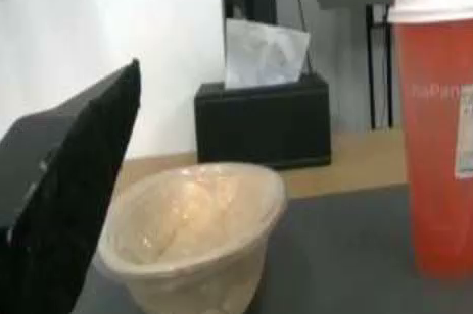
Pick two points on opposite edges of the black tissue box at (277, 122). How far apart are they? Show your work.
Physical size ≈ 19.1 cm
Edges: (197, 128), (329, 119)
Apparent size = √((329 - 197)² + (128 - 119)²) = 132 px
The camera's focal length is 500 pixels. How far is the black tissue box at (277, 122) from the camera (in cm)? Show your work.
Depth = focal length × physical size / apparent size = 500 × 19.1 / 132 = 72.3 cm
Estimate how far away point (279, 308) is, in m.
0.415
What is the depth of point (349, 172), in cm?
69.2
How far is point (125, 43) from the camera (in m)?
0.843
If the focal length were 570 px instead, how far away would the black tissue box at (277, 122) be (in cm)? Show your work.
Depth = focal length × physical size / apparent size = 570 × 19.1 / 132 = 82.5 cm
